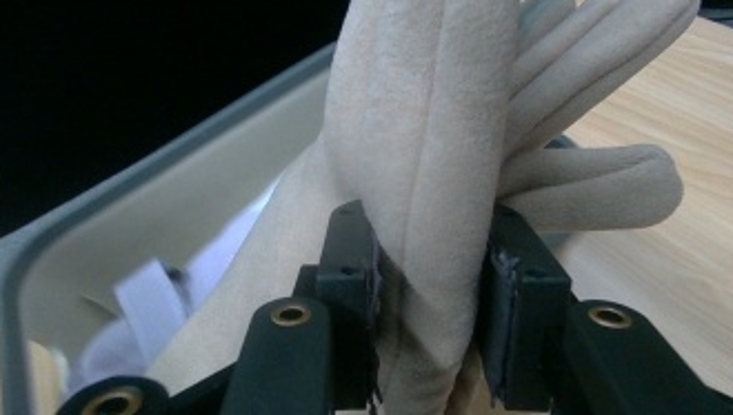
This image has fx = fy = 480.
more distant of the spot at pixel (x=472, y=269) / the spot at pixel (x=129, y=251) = the spot at pixel (x=129, y=251)
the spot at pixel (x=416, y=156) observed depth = 8.3 cm
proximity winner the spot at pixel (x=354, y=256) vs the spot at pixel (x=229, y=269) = the spot at pixel (x=354, y=256)
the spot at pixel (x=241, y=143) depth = 30.8 cm
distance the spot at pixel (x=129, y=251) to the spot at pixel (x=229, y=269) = 20.8 cm
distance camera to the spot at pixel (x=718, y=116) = 30.6 cm
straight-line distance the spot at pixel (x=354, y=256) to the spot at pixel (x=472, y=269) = 2.1 cm
